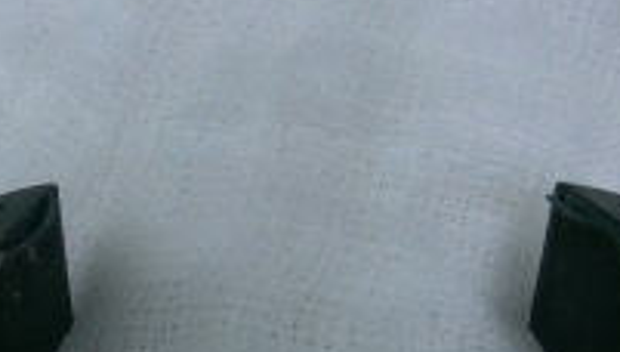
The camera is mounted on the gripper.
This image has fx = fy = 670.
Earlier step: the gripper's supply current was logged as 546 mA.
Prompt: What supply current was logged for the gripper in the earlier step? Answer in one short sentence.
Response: The logged supply current was 546 mA.

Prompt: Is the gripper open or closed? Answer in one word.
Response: Open

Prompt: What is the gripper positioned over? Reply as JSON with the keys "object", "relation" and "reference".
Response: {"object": "gripper", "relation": "over", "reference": "pale woven cloth"}

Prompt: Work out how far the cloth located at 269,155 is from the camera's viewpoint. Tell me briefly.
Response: Approximately 120 mm.

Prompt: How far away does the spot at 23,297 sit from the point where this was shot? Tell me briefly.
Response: Close to 78 mm.

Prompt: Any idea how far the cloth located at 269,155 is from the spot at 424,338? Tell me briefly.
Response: Roughly 41 mm in a straight line.

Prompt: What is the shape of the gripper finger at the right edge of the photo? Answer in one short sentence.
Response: It is blocky, with a pointed inner corner at its top.

